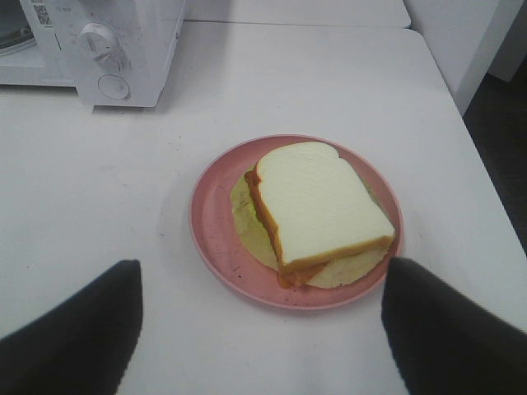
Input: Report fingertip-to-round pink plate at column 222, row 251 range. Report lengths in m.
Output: Approx. 0.281 m
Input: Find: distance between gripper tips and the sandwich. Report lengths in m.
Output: Approx. 0.250 m
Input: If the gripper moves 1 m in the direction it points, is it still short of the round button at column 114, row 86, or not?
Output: No
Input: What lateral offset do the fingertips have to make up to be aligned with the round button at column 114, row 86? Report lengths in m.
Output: 0.169 m left
